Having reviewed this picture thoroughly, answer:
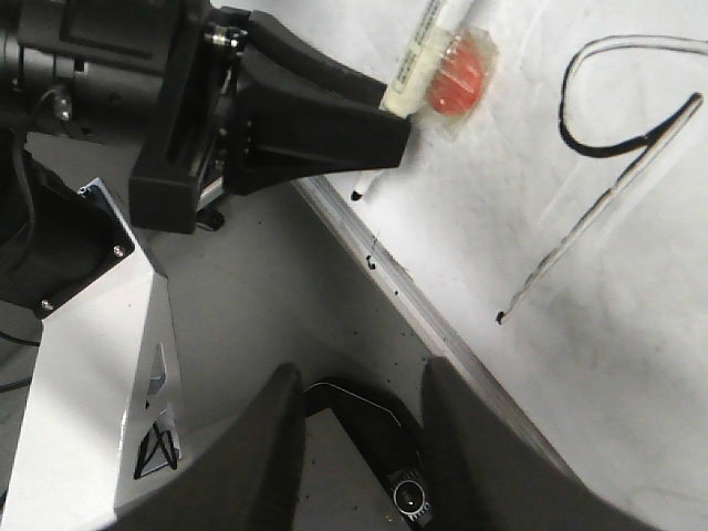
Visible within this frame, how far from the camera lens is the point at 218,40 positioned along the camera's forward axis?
0.650 ft

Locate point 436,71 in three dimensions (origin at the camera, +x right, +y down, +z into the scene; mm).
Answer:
(30, -71, 211)

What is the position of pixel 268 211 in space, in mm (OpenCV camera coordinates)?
(-231, -108, 1385)

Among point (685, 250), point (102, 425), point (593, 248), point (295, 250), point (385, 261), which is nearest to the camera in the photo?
point (685, 250)

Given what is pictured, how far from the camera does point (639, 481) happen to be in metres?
0.214

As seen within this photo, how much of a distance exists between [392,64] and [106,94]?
12.3cm

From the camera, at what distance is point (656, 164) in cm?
18.0

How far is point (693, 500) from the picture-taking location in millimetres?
200

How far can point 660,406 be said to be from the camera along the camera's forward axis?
20.0cm

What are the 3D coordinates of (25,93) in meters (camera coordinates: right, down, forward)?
(-0.119, -0.058, 0.196)

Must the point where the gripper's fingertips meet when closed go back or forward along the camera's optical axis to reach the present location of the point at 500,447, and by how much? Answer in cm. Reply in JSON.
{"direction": "back", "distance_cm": 3.9}

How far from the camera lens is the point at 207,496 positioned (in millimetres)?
69

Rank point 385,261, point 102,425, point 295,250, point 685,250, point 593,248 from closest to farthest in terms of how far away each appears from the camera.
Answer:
1. point 685,250
2. point 593,248
3. point 385,261
4. point 102,425
5. point 295,250

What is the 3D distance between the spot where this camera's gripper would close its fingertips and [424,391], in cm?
1.9

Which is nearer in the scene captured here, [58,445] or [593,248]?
[593,248]

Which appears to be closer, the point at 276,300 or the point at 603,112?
the point at 603,112

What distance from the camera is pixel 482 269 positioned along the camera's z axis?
0.242 m

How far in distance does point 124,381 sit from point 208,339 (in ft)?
3.255

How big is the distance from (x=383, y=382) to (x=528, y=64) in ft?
3.475

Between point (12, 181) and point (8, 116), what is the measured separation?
6.50 inches

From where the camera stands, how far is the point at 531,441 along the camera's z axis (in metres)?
0.241

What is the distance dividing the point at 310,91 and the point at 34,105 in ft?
0.330

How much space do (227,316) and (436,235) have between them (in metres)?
1.220

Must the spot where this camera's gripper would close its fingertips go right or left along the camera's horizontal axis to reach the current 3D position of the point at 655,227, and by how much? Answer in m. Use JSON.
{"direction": "right", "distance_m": 0.100}

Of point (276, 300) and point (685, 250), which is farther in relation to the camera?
point (276, 300)

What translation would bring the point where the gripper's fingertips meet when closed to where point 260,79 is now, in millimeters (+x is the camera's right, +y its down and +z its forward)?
(-35, -93, 74)

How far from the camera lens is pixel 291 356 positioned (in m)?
1.317
